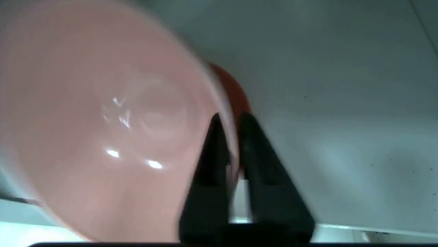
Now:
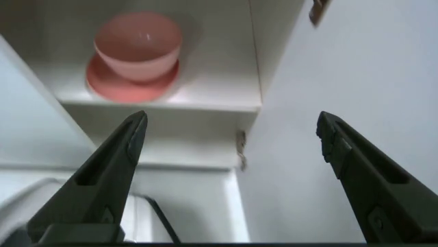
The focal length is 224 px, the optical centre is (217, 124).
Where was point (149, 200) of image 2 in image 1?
out of view
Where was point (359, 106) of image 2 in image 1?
out of view
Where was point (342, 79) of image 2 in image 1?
out of view
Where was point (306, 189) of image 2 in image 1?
out of view
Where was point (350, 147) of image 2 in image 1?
on the gripper
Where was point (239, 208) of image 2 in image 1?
out of view
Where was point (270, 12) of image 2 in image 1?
out of view
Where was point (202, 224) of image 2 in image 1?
out of view
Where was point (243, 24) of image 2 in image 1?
out of view
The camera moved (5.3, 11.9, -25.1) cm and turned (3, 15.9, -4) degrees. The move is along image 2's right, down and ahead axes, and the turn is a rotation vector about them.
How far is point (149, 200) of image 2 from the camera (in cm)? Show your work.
Same point in image 1: out of view, so can't triangulate
Depth ≈ 49.5 cm
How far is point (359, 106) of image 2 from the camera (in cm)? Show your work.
Same point in image 1: out of view, so can't triangulate
Depth ≈ 18.2 cm
